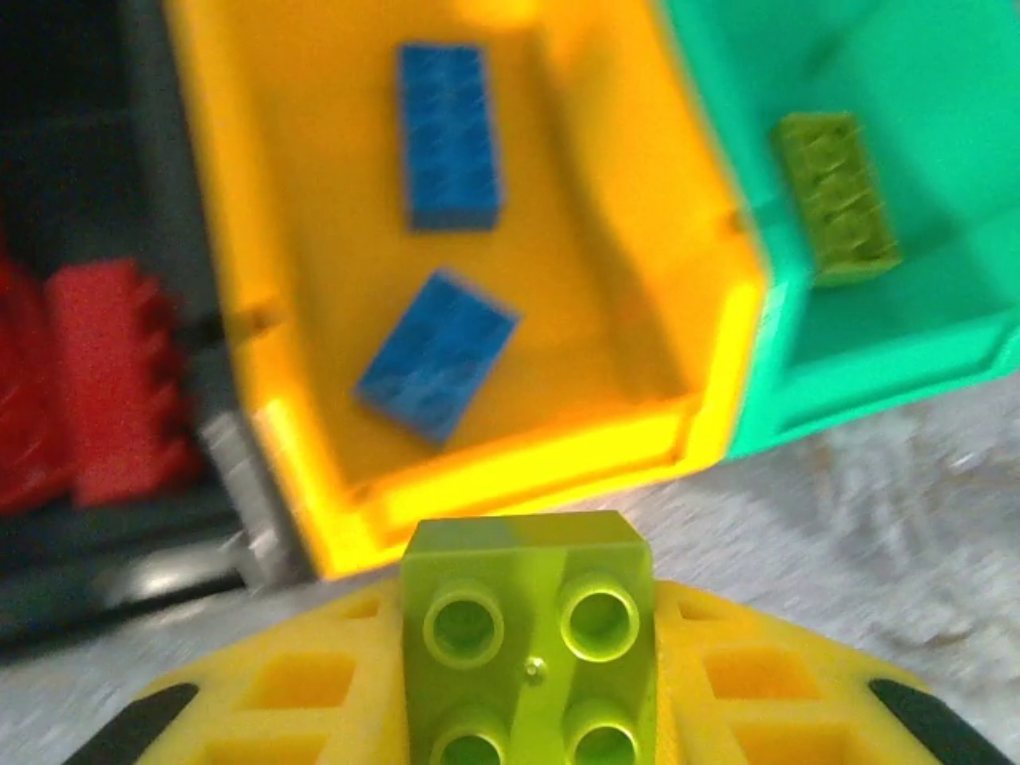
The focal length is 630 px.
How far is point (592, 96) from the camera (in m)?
0.197
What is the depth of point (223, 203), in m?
0.134
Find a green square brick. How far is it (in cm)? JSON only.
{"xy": [529, 625], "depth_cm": 7.6}
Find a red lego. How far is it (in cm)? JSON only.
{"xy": [133, 447], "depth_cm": 16.2}
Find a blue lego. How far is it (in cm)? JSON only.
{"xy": [426, 373], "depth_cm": 19.0}
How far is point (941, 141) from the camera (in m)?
0.216
